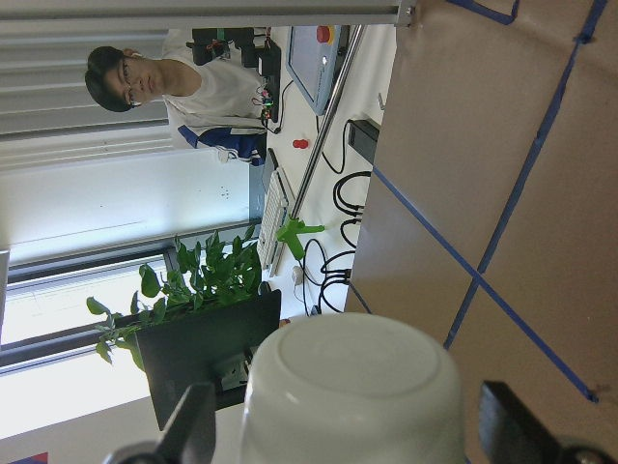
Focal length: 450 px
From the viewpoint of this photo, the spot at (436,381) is 0.114 meters away.
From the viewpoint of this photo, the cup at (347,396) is 0.102 meters away.
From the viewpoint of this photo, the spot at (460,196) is 0.502 meters away.
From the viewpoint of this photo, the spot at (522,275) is 0.439 meters away.
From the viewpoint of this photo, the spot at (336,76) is 0.833 meters away.
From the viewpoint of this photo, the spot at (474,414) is 0.551 meters away.
